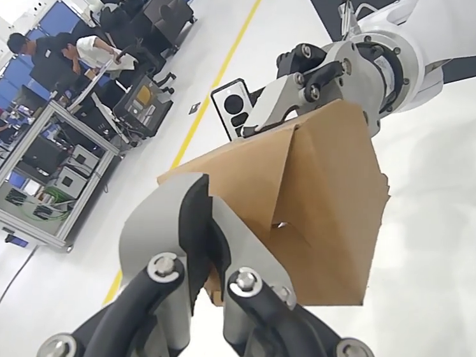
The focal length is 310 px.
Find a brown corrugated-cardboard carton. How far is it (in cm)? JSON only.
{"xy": [307, 185], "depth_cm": 13.9}
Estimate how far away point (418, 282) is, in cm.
35.8
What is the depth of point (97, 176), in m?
3.108
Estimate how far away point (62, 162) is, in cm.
321.1
